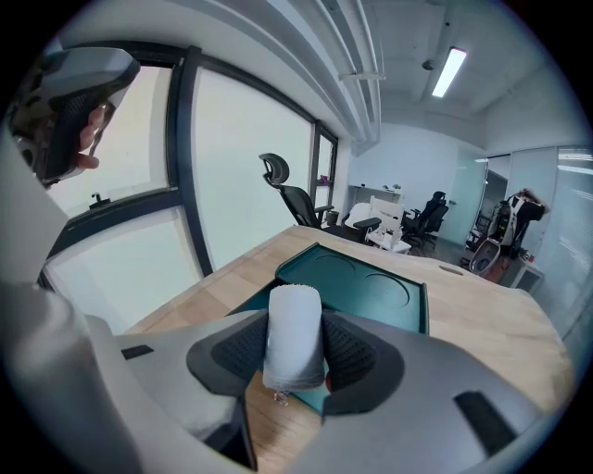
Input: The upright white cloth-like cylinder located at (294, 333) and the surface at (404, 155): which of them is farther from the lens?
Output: surface at (404, 155)
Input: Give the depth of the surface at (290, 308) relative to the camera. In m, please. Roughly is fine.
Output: 0.10
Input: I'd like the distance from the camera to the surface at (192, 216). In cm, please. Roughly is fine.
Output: 66
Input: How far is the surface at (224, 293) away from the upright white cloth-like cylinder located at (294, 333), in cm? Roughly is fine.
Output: 24
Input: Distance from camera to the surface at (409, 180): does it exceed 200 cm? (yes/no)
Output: yes
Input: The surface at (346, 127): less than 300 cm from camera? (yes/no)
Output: yes
